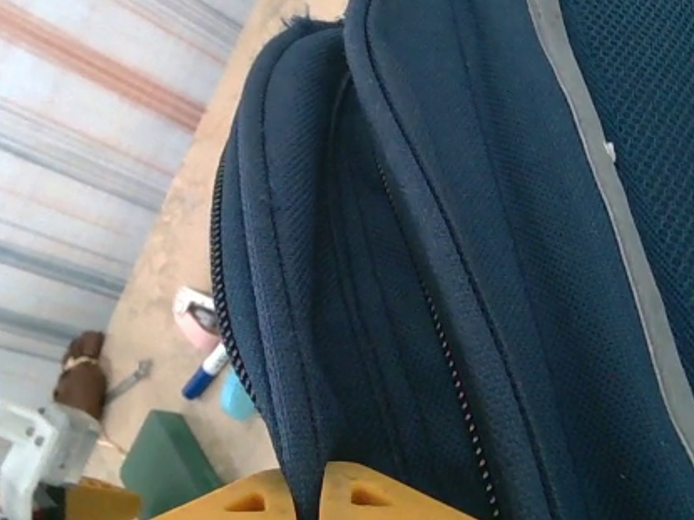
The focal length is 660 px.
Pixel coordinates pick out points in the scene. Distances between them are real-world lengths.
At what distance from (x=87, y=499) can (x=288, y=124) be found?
40.7 cm

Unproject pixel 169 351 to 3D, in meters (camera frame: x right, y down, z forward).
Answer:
(-0.164, 0.085, 0.598)

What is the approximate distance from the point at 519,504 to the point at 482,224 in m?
0.053

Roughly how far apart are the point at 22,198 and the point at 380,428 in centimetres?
67.5

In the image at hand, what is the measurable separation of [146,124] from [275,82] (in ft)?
2.174

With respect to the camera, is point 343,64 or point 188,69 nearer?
point 343,64

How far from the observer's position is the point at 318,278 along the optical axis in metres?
0.111

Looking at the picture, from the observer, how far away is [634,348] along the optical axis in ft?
0.455

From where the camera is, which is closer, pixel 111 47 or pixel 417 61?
pixel 417 61

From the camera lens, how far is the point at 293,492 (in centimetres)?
8.1

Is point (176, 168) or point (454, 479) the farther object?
point (176, 168)

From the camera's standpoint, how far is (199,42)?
0.732 m

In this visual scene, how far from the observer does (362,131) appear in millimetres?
124

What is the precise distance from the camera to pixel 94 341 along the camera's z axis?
27.90 inches

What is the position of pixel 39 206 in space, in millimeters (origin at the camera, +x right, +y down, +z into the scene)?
(-333, -58, 691)

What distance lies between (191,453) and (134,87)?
16.40 inches

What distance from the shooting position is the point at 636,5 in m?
0.171

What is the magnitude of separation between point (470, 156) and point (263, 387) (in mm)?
72

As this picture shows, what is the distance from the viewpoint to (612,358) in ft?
0.449

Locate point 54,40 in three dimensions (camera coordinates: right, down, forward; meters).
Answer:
(-0.297, -0.223, 0.650)

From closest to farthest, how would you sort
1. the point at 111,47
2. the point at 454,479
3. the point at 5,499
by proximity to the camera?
the point at 454,479 < the point at 5,499 < the point at 111,47

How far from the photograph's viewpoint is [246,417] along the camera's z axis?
0.474 metres

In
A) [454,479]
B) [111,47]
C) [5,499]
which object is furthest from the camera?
[111,47]
